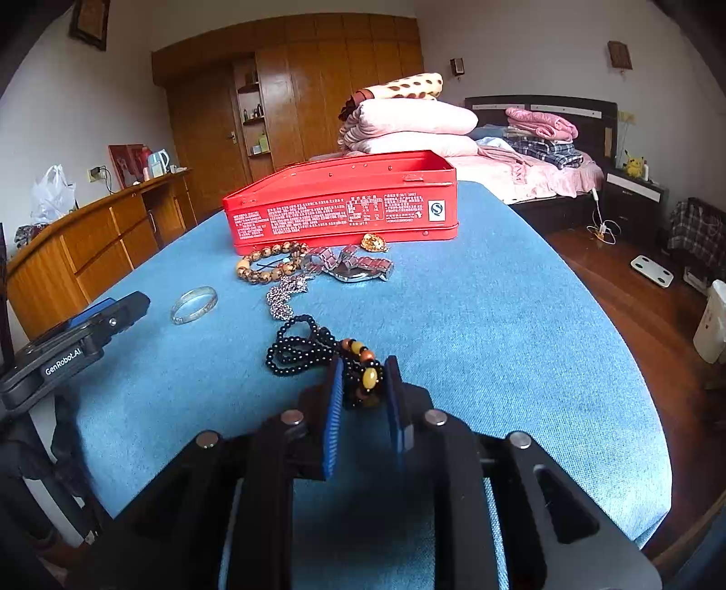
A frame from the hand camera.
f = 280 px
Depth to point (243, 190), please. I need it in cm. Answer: roughly 31cm
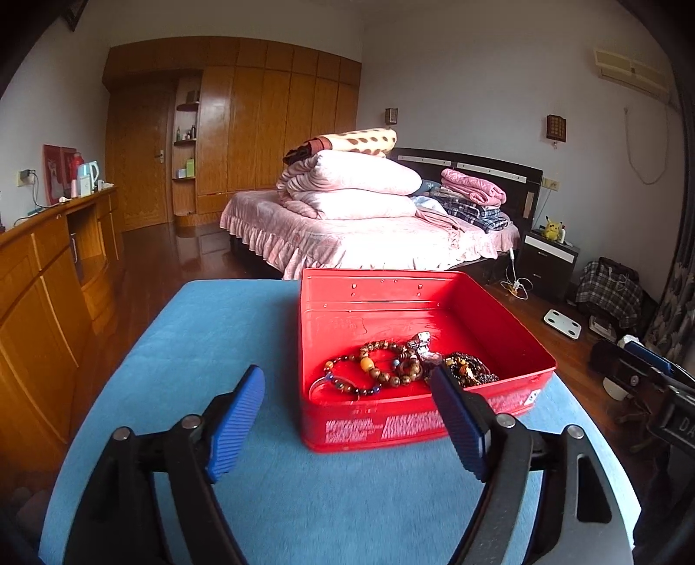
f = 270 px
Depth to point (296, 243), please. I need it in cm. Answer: roughly 113cm
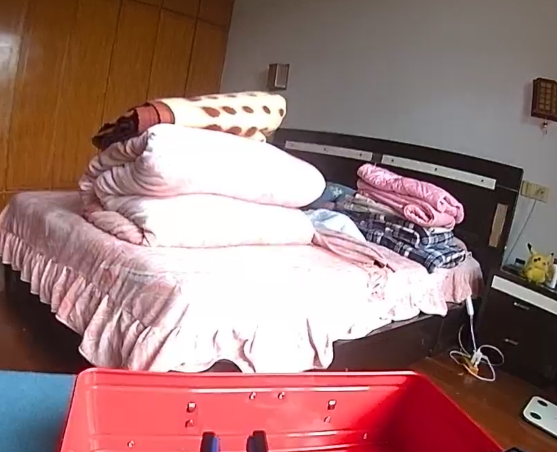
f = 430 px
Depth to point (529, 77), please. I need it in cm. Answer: roughly 211cm
